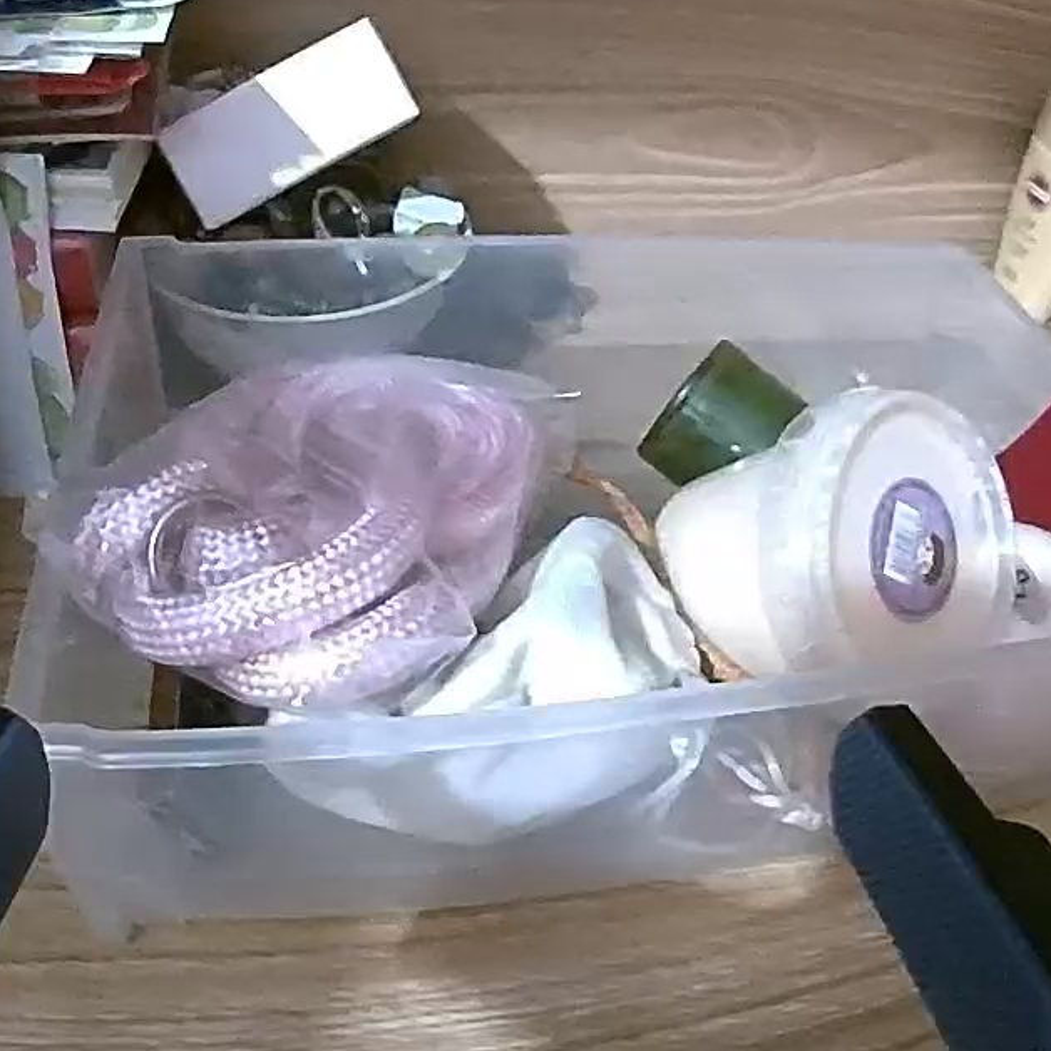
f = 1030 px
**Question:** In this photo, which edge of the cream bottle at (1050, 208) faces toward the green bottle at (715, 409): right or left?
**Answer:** left

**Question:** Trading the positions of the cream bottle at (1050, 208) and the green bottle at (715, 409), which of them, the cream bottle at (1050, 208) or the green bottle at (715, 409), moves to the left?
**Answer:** the cream bottle

